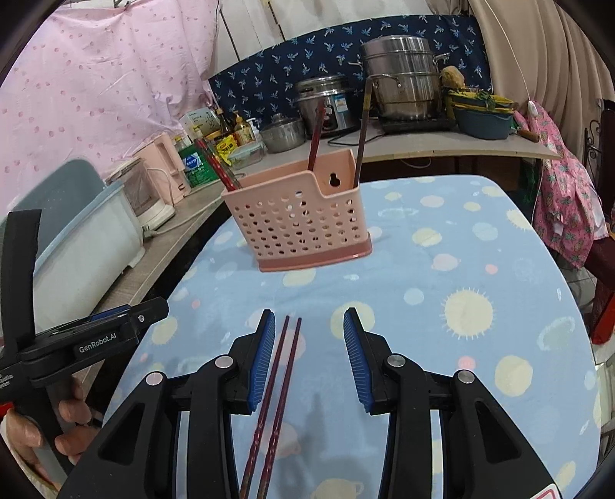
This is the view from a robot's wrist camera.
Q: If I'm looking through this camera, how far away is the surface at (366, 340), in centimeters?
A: Around 9.1 centimeters.
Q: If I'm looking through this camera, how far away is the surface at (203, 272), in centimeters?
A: Around 44.4 centimeters.
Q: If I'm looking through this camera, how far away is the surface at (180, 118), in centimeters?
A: Around 91.3 centimeters.
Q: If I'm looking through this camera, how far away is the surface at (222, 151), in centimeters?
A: Around 96.5 centimeters.
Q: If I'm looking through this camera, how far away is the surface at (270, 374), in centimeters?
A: Around 24.2 centimeters.
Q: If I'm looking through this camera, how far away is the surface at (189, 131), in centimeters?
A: Around 96.2 centimeters.
